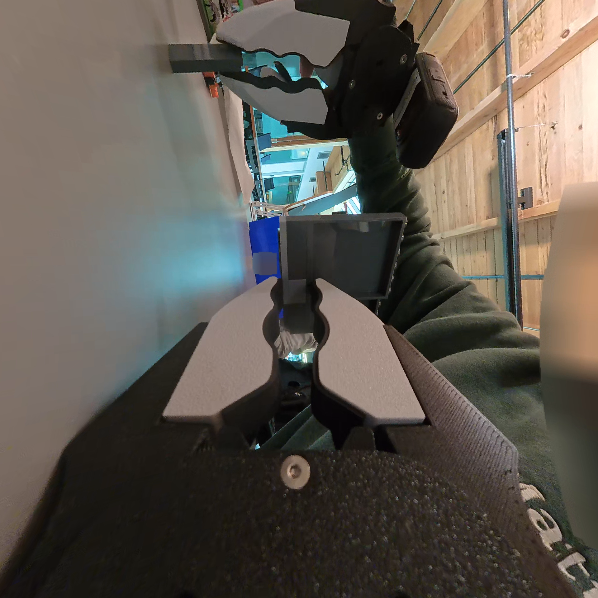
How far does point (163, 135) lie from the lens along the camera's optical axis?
0.145m

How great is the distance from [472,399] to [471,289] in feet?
0.629

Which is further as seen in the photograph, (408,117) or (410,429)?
(408,117)

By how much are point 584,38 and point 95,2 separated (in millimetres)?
3432

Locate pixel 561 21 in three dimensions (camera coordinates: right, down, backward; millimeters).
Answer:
(2218, -2344, -2118)

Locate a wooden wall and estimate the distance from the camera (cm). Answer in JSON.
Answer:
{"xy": [534, 161], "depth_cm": 247.0}

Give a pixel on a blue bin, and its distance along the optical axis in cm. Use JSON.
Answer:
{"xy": [263, 239], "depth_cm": 73.8}

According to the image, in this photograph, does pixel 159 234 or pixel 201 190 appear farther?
pixel 201 190

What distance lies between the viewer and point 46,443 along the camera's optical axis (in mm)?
53

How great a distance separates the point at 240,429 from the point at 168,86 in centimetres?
21.2

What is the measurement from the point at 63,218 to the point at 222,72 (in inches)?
7.73

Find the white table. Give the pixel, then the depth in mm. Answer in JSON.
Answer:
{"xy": [97, 226], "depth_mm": 78}

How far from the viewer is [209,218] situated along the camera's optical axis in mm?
227

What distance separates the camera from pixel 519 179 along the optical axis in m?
2.627

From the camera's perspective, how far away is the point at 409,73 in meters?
0.207

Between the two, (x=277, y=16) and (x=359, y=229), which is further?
(x=277, y=16)

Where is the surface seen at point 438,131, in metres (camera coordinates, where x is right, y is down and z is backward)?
(0.095, -0.114, -0.171)

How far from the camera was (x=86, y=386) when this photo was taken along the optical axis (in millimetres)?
66

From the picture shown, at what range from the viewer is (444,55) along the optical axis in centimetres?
341.6

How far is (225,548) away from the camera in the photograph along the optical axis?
40mm
